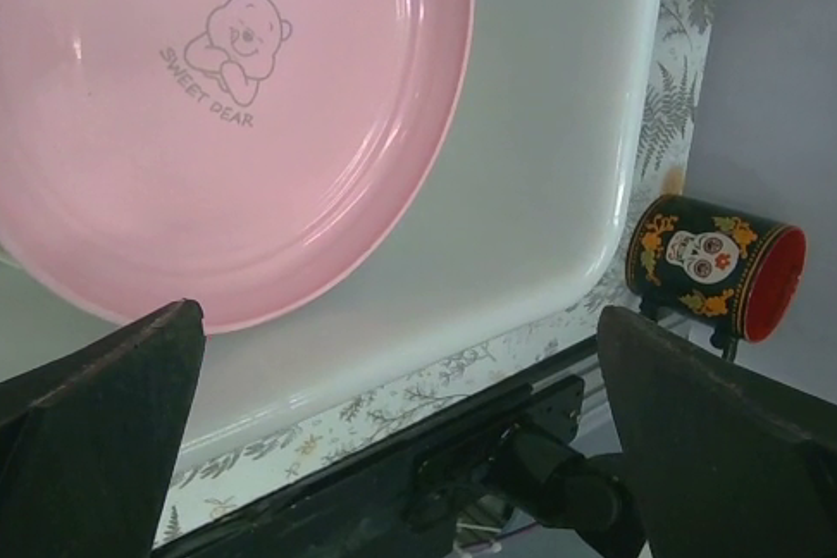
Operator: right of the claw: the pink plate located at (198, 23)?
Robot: no
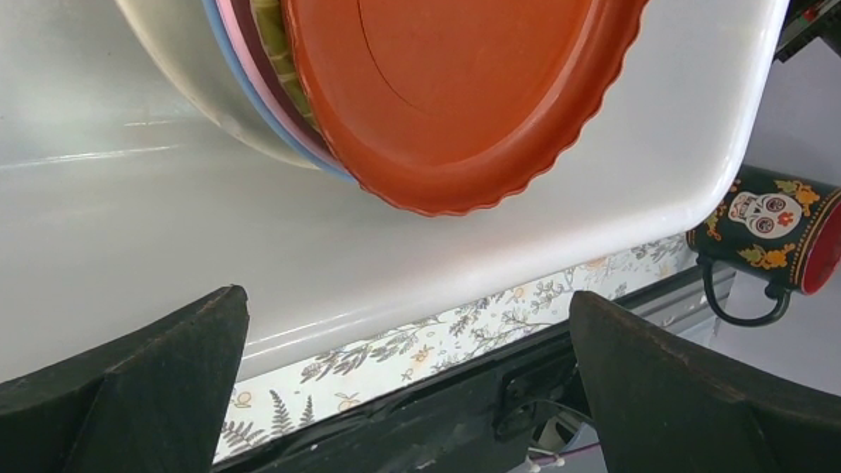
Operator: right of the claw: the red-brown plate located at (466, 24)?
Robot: yes
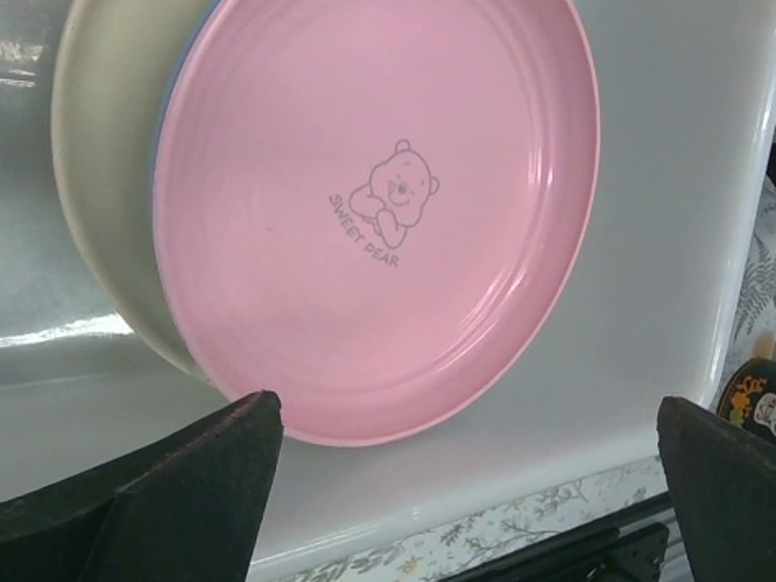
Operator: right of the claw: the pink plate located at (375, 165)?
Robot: no
